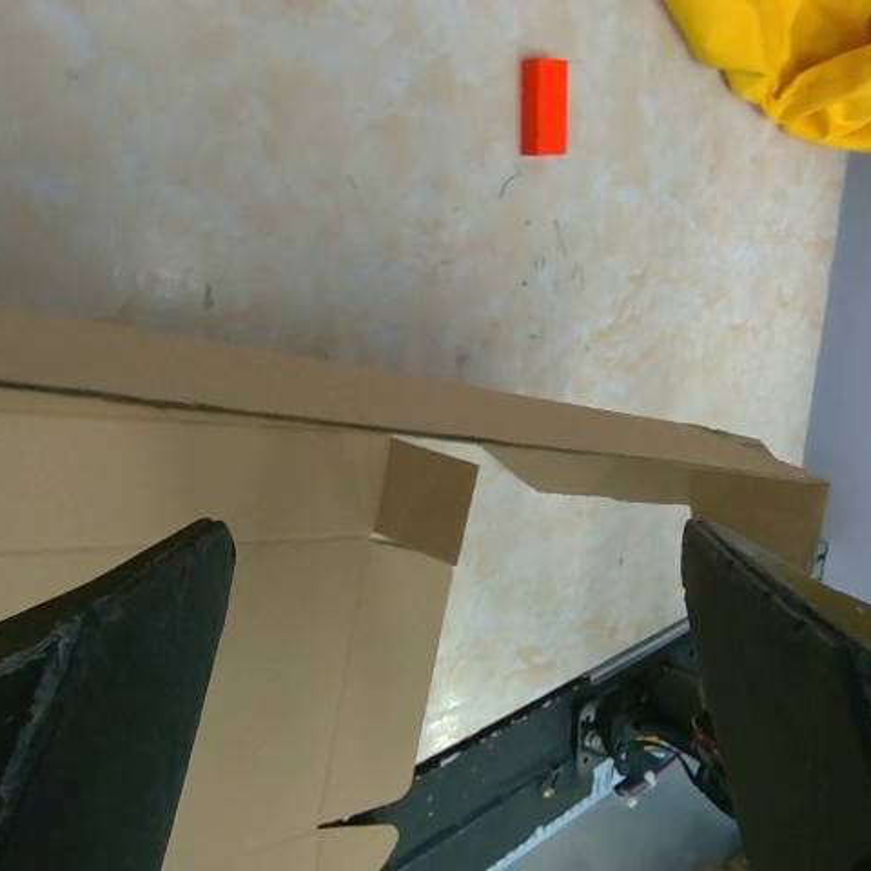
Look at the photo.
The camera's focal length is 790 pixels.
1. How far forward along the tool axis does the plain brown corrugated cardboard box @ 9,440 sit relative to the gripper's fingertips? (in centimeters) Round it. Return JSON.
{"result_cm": 11}
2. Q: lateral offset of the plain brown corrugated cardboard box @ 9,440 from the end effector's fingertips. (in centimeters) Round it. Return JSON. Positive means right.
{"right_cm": -17}
